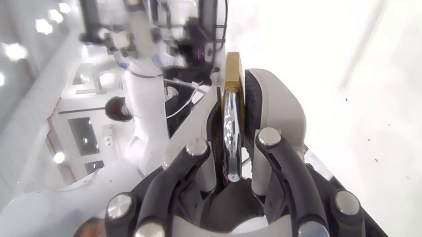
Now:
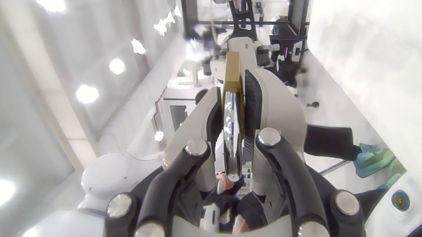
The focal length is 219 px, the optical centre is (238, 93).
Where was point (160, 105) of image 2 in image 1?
[55, 121]
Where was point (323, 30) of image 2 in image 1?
[240, 43]
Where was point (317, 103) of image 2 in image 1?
hidden
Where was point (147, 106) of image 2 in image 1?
[36, 124]
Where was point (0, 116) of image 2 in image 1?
out of view
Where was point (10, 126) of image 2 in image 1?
out of view
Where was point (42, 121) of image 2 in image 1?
out of view
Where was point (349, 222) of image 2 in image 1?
on the gripper
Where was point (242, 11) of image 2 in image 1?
moved
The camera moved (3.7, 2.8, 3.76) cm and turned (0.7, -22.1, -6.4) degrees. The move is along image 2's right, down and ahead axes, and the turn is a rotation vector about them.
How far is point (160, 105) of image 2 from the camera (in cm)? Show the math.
Same point in image 1: (55, 121)
Lens distortion: too large to triangulate
Depth by eye ~ 527.9 cm
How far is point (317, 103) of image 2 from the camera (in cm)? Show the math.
Same point in image 1: hidden, so can't triangulate
Depth by eye ~ 211.9 cm
